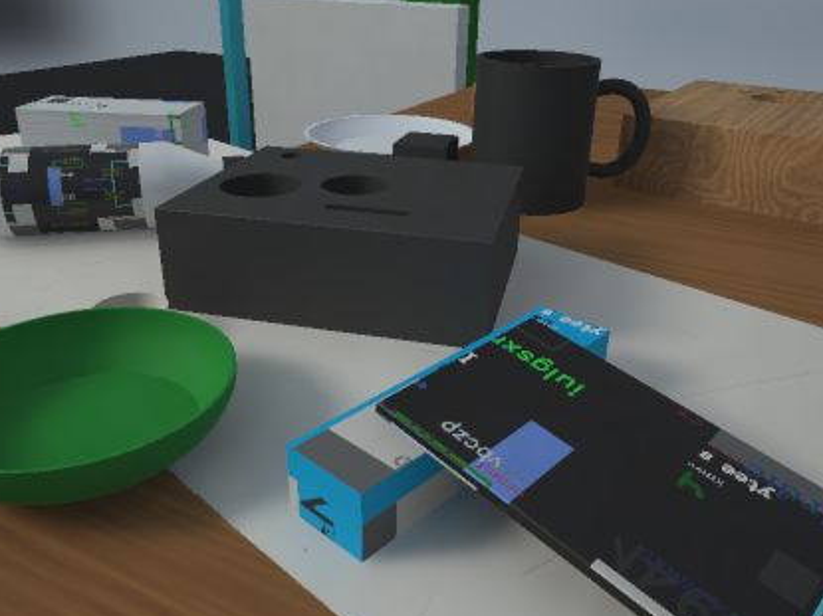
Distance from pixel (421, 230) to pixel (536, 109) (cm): 18.7
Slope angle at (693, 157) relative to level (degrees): 90
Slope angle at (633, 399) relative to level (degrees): 10
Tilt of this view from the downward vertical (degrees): 64
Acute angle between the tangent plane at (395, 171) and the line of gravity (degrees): 89
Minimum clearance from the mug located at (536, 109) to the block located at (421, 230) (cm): 6.8
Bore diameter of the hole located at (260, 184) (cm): 4.0
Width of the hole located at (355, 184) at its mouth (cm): 3.4
